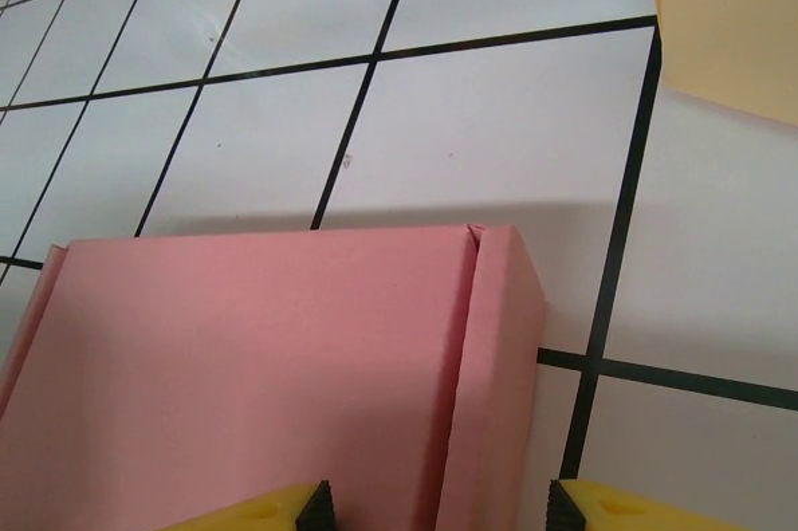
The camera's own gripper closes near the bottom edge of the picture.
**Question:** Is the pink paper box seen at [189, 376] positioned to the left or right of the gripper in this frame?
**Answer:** left

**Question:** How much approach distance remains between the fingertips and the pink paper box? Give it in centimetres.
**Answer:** 3.9

